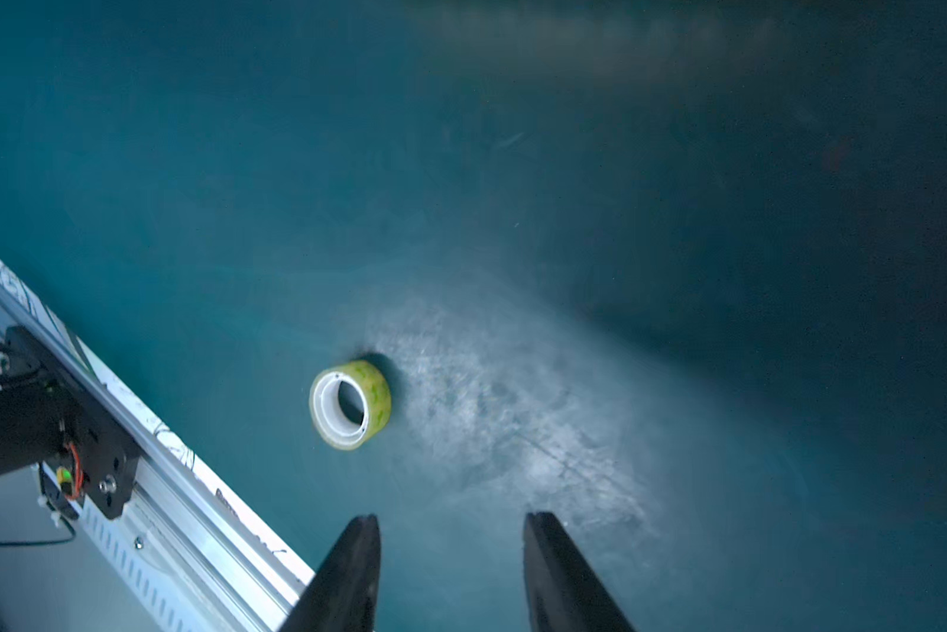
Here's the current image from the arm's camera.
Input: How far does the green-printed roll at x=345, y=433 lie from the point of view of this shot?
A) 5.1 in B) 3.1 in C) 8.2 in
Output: C
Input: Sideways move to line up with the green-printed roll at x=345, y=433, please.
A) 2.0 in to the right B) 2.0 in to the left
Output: B
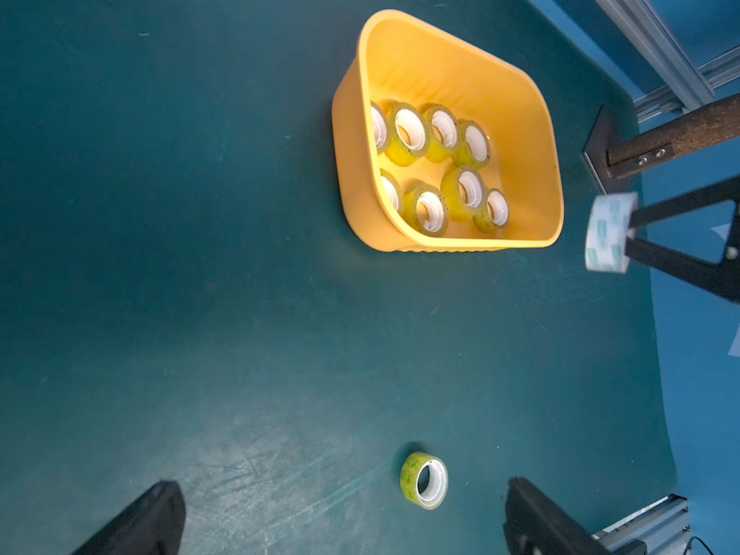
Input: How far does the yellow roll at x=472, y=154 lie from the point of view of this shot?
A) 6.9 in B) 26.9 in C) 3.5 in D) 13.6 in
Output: D
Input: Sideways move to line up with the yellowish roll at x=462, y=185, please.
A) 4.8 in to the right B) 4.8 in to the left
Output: A
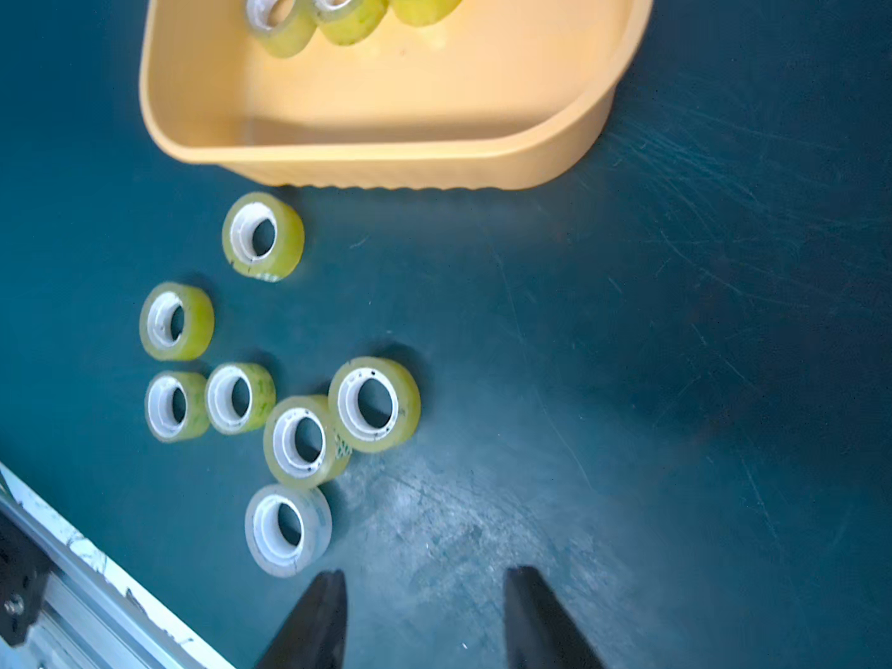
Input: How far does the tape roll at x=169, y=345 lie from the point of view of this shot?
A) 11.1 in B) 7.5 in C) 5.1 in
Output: A
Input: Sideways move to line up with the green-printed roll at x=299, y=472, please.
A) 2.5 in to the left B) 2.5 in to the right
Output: A
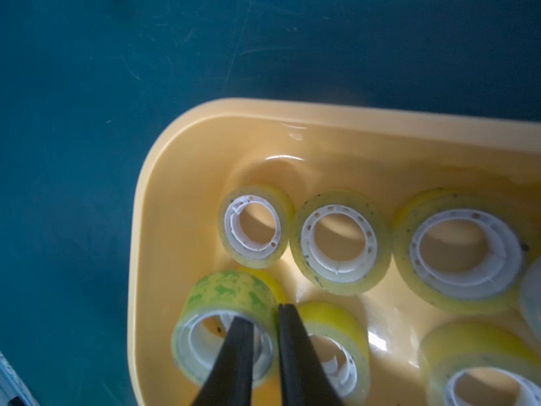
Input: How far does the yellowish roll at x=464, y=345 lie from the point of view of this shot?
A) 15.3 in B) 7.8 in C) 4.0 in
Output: C
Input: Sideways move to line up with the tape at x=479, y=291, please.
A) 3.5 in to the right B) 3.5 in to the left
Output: A
